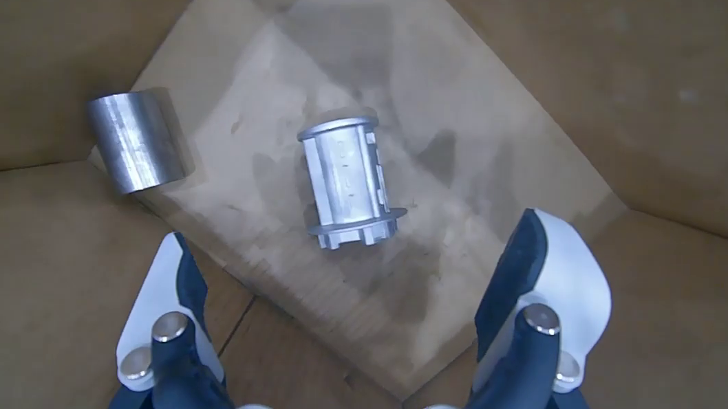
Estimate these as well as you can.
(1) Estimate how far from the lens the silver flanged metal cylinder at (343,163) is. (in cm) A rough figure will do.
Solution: Estimated at 17 centimeters.
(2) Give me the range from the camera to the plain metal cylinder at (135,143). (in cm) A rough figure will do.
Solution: 18 centimeters, roughly.
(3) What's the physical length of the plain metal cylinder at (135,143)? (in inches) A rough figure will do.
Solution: 2 inches or so.
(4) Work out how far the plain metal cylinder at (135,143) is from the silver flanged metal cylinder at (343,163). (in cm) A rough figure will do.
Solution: About 12 centimeters.
